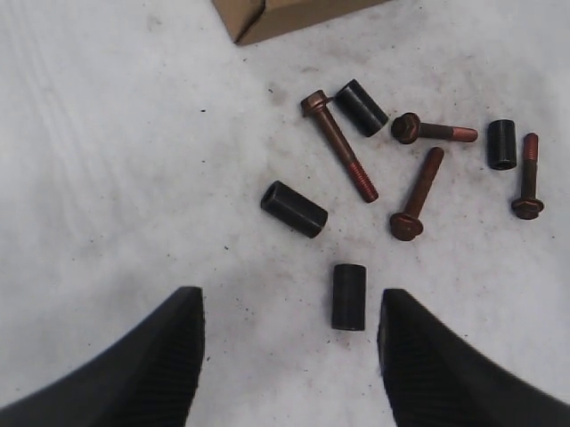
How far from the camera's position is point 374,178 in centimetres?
27.5

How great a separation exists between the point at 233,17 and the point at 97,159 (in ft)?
0.35

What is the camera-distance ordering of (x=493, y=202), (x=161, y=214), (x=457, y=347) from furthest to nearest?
1. (x=493, y=202)
2. (x=161, y=214)
3. (x=457, y=347)

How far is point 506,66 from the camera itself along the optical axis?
35.9 centimetres

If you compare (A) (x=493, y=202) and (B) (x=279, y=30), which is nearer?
(B) (x=279, y=30)

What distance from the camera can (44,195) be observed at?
194 mm

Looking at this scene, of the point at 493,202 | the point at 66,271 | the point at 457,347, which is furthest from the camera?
the point at 493,202

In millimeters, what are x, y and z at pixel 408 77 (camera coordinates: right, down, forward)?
(85, -81, 308)

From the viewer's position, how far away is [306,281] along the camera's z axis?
9.40 inches

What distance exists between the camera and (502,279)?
30.1 centimetres

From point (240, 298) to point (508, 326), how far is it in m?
0.19

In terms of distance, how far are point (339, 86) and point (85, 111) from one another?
0.491 feet

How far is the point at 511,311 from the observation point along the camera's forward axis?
0.977ft

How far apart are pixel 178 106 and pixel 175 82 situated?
13 millimetres

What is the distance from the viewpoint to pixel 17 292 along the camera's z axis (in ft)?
0.60

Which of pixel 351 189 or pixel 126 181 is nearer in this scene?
pixel 126 181

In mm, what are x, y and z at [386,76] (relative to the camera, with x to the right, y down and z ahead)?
(69, -80, 300)

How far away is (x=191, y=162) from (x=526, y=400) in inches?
7.32

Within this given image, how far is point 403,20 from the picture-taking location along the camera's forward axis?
0.32 meters

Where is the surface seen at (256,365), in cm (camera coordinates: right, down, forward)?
(-1.5, 8.4, 21.6)

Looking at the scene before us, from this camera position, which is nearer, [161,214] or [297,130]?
[161,214]

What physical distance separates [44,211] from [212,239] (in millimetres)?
75

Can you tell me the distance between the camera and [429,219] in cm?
28.7
